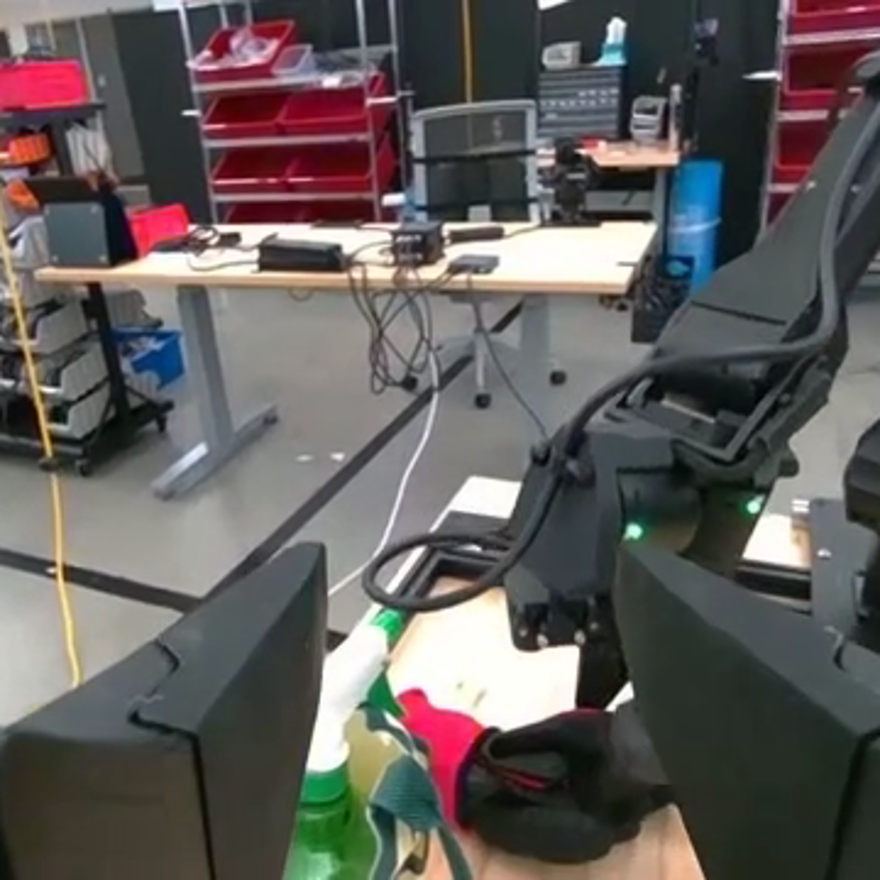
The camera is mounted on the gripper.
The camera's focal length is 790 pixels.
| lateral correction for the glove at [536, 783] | right |
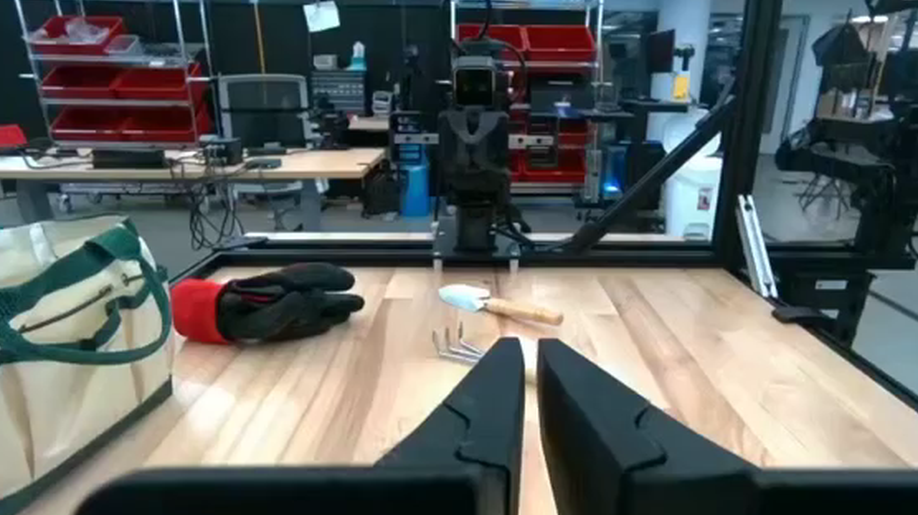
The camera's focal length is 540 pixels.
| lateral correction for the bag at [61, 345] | left |
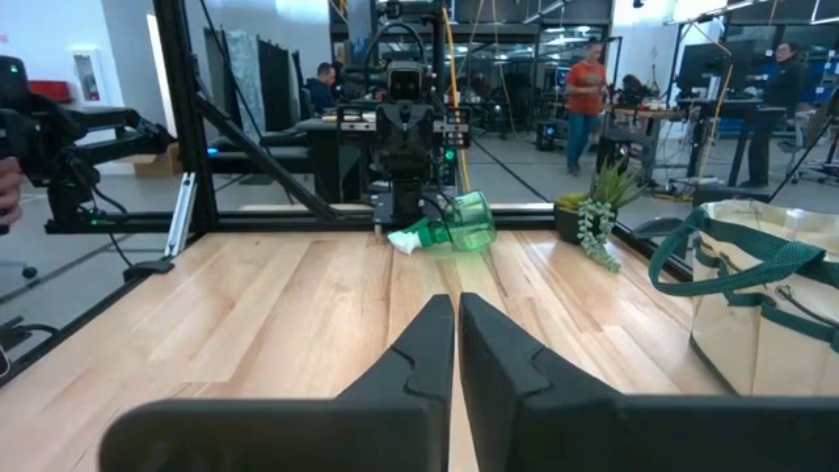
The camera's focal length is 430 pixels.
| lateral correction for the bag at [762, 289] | right |
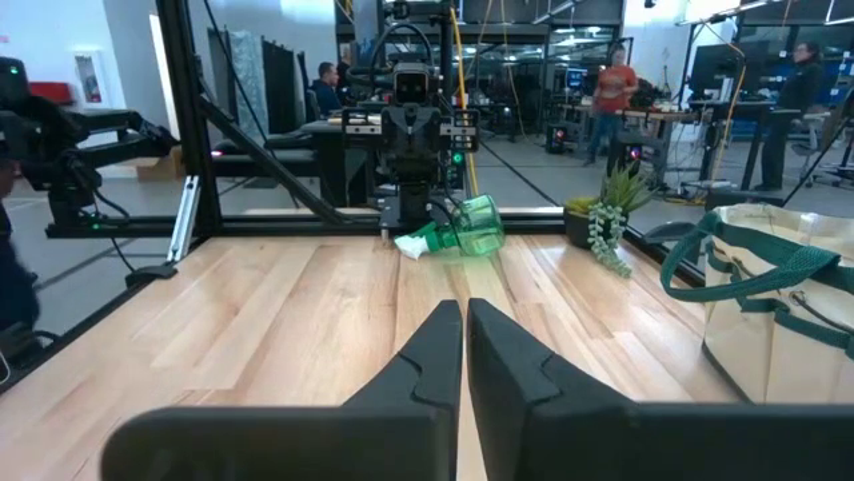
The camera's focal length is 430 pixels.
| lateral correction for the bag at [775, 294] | right |
